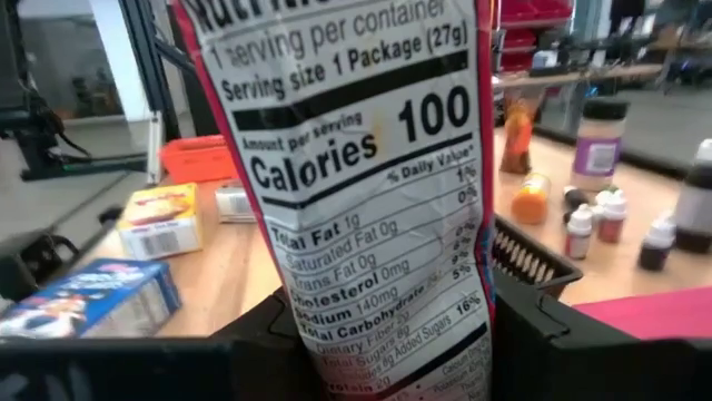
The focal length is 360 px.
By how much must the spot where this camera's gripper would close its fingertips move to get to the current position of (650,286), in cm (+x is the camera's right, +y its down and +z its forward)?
(20.7, 4.4, 15.5)

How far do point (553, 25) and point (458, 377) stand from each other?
17.805 ft

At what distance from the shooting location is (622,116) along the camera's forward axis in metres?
0.41

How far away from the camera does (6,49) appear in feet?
1.95

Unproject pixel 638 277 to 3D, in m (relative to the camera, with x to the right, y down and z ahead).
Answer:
(0.217, 0.058, 0.276)

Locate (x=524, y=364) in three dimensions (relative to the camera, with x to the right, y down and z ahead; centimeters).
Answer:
(3.0, 2.9, 6.4)

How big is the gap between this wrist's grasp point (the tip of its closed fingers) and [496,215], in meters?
0.19

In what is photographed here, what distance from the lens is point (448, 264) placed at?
68mm

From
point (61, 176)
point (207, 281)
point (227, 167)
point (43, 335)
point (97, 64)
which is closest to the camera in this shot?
point (43, 335)

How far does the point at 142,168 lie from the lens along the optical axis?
699mm

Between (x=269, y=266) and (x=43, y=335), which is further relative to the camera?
(x=269, y=266)

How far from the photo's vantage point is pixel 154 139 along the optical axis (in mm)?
656

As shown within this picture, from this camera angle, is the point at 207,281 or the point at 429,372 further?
the point at 207,281

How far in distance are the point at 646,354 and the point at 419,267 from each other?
3.3 cm

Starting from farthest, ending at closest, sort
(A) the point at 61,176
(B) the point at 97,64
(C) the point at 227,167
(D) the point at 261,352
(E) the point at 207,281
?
(B) the point at 97,64 → (A) the point at 61,176 → (C) the point at 227,167 → (E) the point at 207,281 → (D) the point at 261,352

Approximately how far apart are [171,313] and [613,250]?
1.243ft

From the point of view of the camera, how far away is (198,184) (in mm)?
617

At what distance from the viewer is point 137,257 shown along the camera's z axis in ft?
1.19

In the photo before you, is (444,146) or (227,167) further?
(227,167)

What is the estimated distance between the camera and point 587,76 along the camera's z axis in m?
2.49

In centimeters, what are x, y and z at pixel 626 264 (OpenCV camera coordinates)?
(22.2, 5.1, 29.5)

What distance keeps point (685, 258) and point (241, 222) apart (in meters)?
0.44

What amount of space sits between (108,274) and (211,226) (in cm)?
17.3

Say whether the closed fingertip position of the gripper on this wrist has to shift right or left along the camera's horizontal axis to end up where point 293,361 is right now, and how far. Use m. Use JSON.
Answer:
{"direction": "left", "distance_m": 0.021}

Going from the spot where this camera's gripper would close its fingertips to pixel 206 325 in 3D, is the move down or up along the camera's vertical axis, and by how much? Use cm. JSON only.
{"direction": "down", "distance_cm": 7.3}

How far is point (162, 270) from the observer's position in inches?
11.09

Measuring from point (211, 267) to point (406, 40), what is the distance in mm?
338
